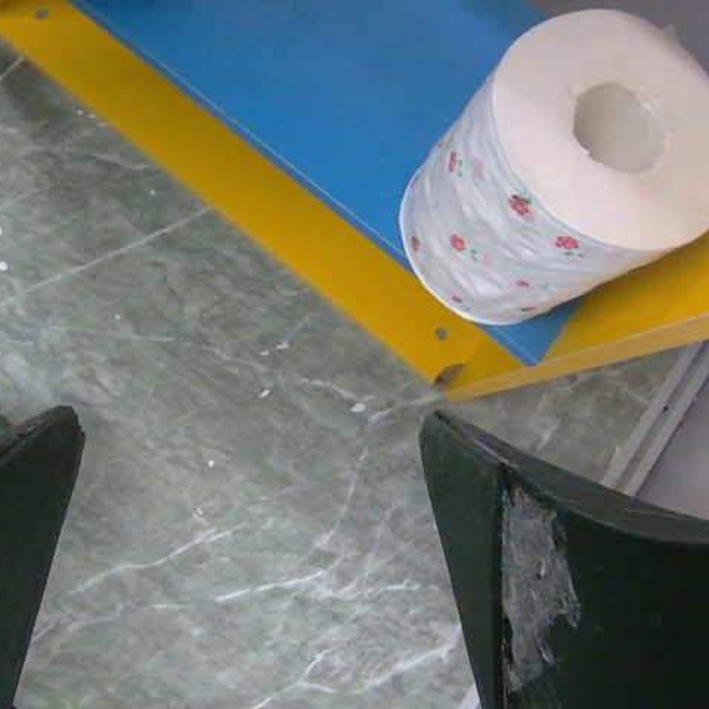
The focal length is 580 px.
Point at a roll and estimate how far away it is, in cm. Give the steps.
Location: (584, 163)
Edges: (505, 54), (613, 276)
Apparent size = √((613 − 505)² + (276 − 54)²) = 247 px
True size ≈ 10.2 cm
Distance from the camera = focal length × true size ÷ apparent size = 580 × 10.2 ÷ 247 = 24.0 cm
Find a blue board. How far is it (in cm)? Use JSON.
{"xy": [344, 89], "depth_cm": 34.9}
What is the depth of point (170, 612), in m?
0.417
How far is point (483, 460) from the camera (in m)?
0.111
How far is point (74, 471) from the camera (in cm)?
14.3
